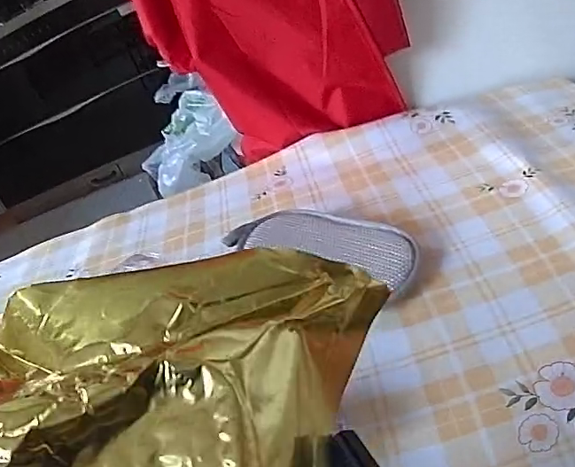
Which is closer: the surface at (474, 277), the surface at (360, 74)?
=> the surface at (474, 277)
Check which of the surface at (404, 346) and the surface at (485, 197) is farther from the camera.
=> the surface at (485, 197)
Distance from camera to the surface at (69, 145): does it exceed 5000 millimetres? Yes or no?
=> no
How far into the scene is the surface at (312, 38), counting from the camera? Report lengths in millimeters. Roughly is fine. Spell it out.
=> six hundred two millimetres
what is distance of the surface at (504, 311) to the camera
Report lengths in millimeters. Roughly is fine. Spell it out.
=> three hundred seventy-nine millimetres
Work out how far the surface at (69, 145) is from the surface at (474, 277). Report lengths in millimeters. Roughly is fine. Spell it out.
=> one thousand nine hundred sixty-six millimetres
